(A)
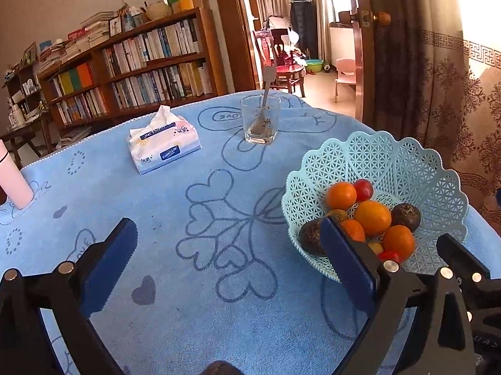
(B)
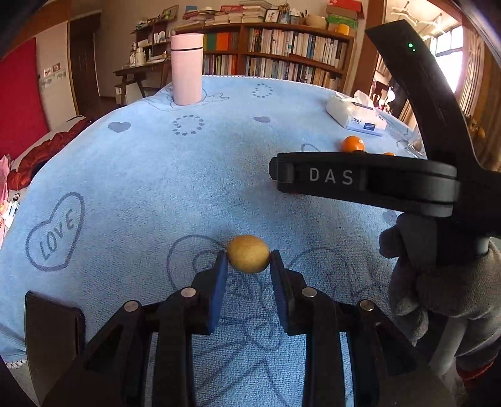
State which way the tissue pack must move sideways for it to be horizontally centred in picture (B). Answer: left
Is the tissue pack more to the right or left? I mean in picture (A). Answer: left
